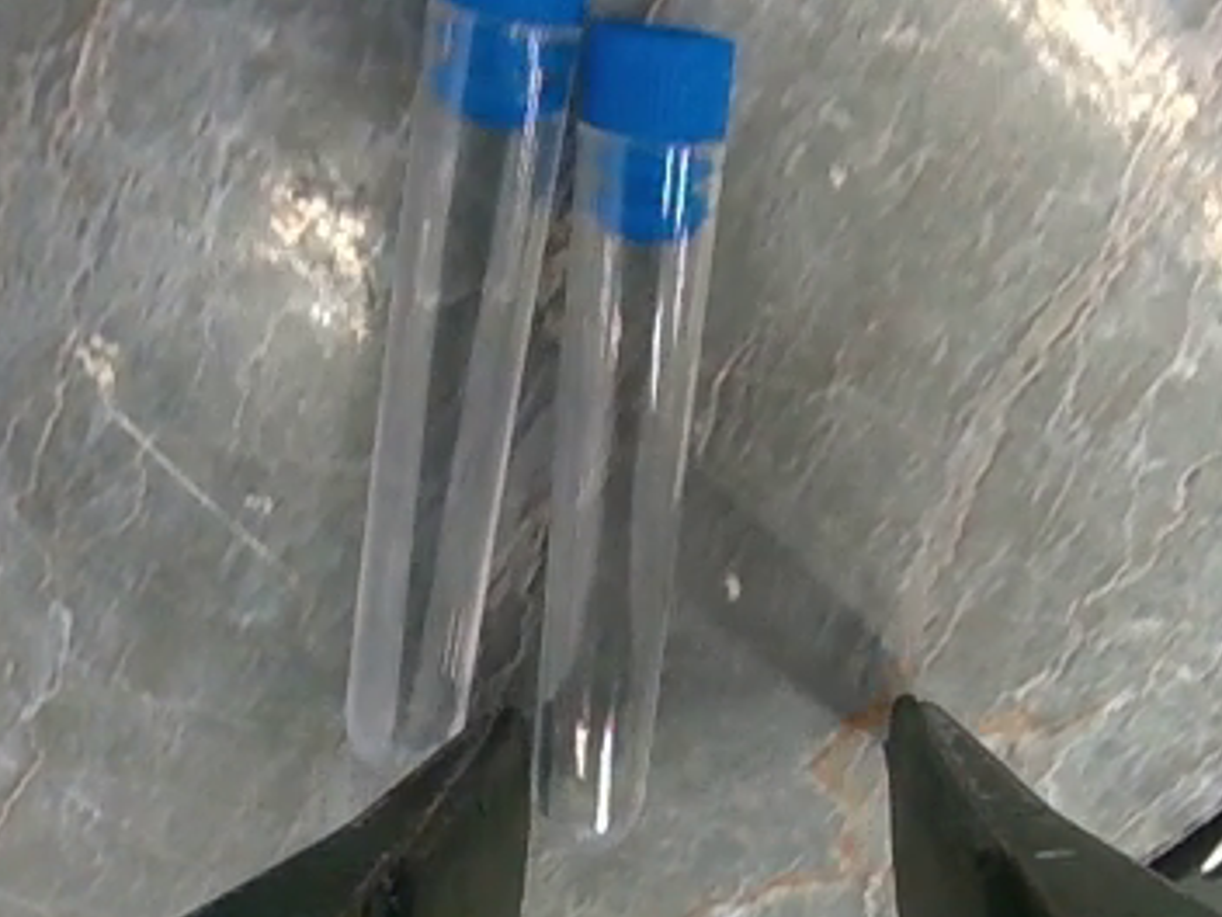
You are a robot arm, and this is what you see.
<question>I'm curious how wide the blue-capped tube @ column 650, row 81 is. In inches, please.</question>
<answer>0.5 inches</answer>
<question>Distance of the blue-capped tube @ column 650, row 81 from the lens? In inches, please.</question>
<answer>4.6 inches</answer>
